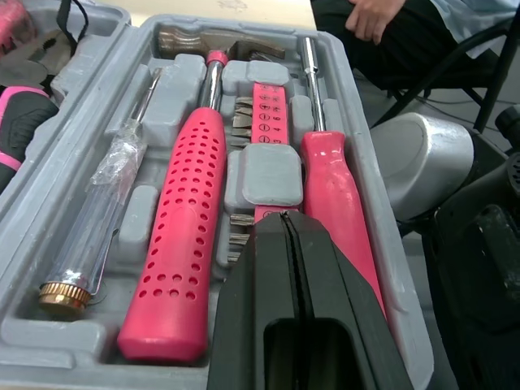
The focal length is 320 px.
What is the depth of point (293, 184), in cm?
12.2
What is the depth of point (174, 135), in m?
0.14
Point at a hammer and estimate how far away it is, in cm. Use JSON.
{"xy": [165, 325], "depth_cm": 8.4}
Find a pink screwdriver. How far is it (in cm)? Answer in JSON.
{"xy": [331, 195], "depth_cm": 11.8}
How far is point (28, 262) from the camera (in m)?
0.09
